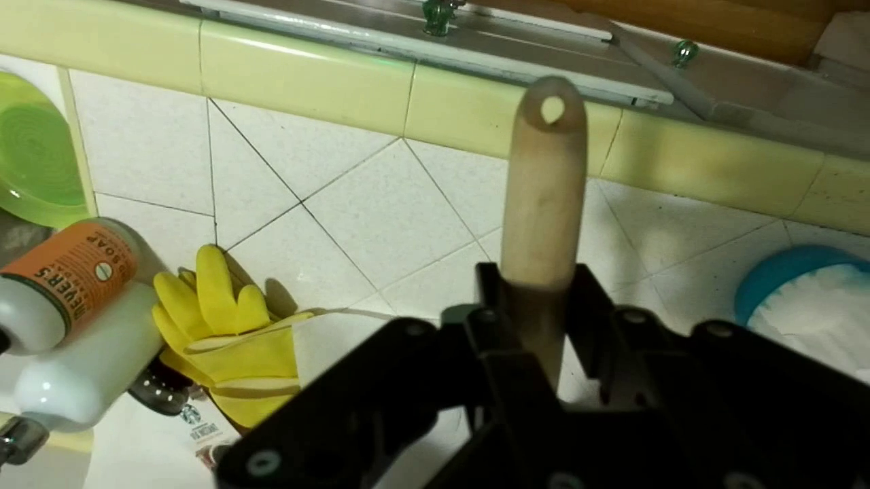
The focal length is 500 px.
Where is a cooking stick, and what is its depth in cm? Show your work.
Pixel: (548, 143)
Endpoints: (502, 227), (578, 235)
Size in the image = √((578 - 502)² + (235 - 227)²) = 76 px
Physical size ≈ 2.4 cm
Distance = focal length × physical size / size in the image = 500 × 2.4 / 76 = 15.8 cm
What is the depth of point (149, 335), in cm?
45.5
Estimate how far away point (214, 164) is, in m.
0.414
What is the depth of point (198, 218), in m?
0.443
